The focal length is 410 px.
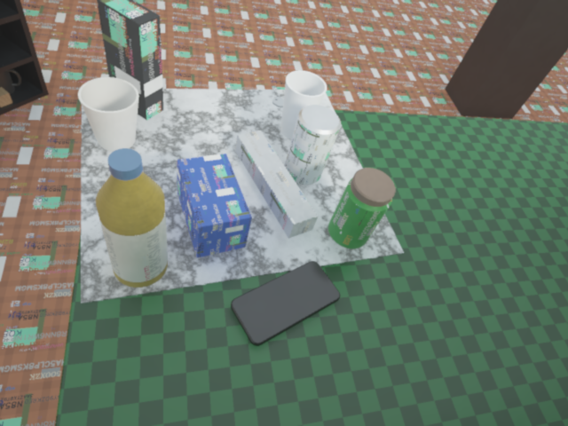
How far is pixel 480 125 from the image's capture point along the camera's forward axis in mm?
914

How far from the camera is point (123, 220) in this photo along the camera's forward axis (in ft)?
1.38

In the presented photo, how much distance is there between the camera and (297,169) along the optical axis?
2.188ft

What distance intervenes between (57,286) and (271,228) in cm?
92.0

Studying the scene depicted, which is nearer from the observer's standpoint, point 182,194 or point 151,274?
point 151,274

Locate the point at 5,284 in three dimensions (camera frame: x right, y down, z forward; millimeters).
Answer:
(-801, 206, 1224)

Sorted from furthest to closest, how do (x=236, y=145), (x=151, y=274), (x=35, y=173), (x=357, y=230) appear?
(x=35, y=173) > (x=236, y=145) > (x=357, y=230) > (x=151, y=274)

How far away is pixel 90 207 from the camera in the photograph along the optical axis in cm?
59.0

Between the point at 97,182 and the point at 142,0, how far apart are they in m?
2.06

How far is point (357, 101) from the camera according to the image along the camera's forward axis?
2112mm

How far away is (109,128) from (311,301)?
0.38 meters

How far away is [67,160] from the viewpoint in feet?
5.03

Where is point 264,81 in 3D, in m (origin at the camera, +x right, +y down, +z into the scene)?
(-0.093, -0.657, 2.059)

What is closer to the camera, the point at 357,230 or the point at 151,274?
the point at 151,274

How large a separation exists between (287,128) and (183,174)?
25.0 cm

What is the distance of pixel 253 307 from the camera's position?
53.6cm

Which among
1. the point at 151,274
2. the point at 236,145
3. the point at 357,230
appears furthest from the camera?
the point at 236,145

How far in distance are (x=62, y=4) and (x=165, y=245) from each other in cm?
215.1

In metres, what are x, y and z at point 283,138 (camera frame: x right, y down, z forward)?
(0.000, -0.136, 0.754)

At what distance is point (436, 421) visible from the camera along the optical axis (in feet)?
1.65

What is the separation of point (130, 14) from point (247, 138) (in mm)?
239

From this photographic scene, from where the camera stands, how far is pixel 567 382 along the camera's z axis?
0.57m
